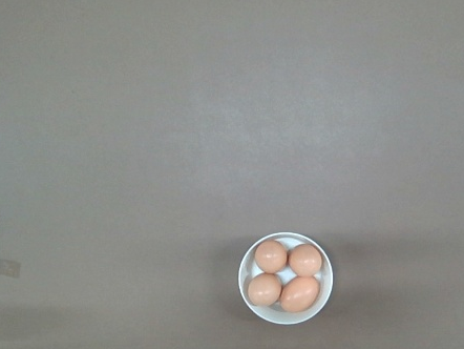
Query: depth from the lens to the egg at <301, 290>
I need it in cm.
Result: 51.0 centimeters
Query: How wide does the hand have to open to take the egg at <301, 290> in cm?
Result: 4.5 centimeters
